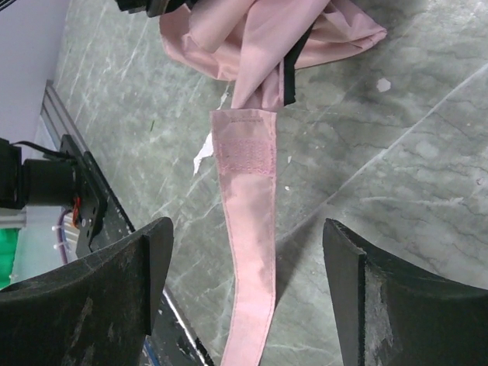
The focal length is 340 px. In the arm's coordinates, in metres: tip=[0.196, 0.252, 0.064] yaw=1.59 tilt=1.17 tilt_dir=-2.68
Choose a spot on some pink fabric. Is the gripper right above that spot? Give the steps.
Pink fabric: at (221, 23)
Where the gripper would land: (322, 225)
Gap right in the image ≈ -0.020 m
Gap up in the image ≈ 0.104 m
Image right, in the arm's axes = (cos(yaw), sin(yaw)) = (cos(1.59), sin(1.59)) = (-0.019, 1.000)
Image up, in the arm's axes = (-sin(yaw), cos(yaw)) = (-1.000, -0.019)
Move = gap right × image right + gap up × image up = -0.020 × (-0.019, 1.000) + 0.104 × (-1.000, -0.019) = (-0.104, -0.022) m
New position = tip + move = (0.196, 0.252) + (-0.104, -0.022) = (0.092, 0.230) m
Length of the move = √((-0.104)² + (-0.022)²) = 0.106 m
Lined up (within 0.02 m)? 0.106 ≥ 0.02, so no
